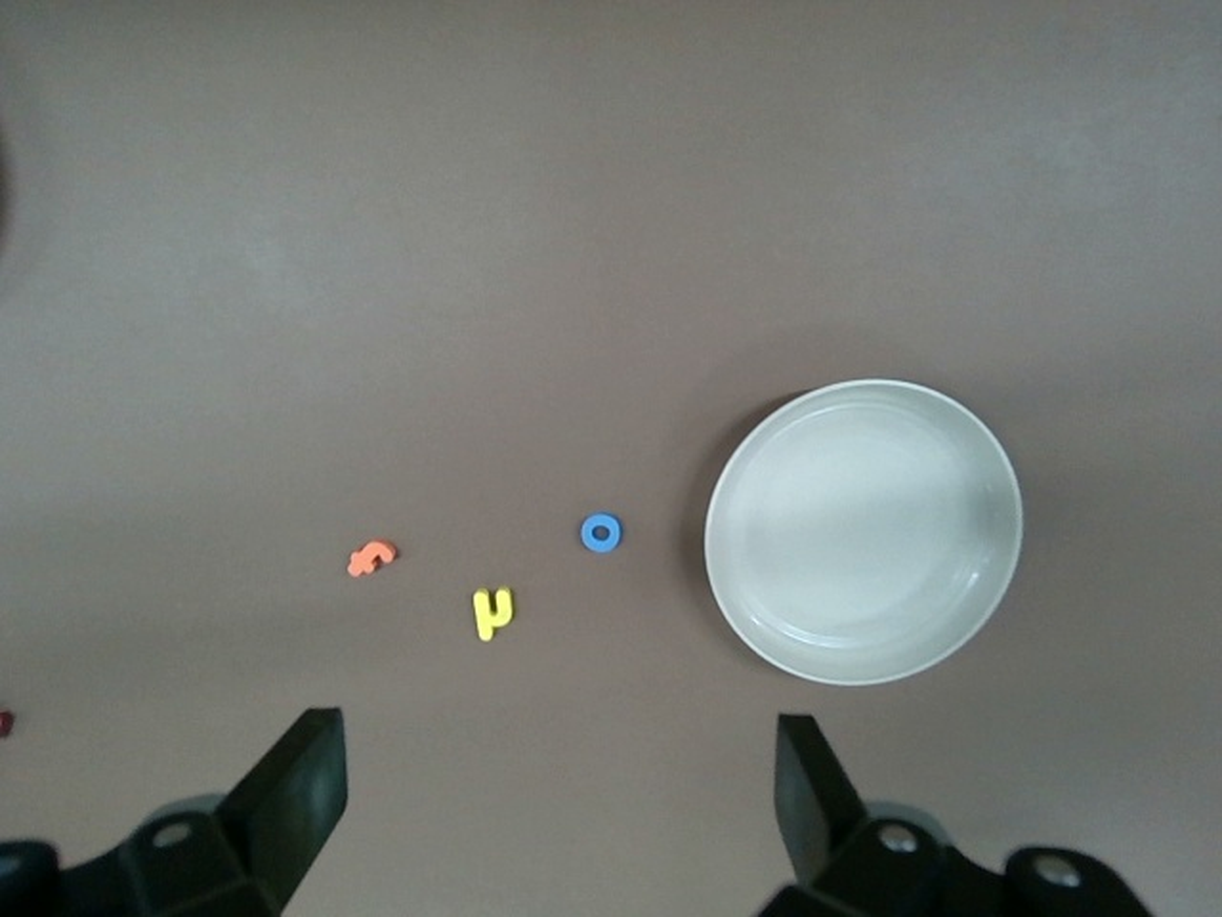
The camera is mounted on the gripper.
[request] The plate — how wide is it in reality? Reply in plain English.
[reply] About 7.8 in.
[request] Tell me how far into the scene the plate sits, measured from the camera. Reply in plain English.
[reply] It's about 18.7 in away.
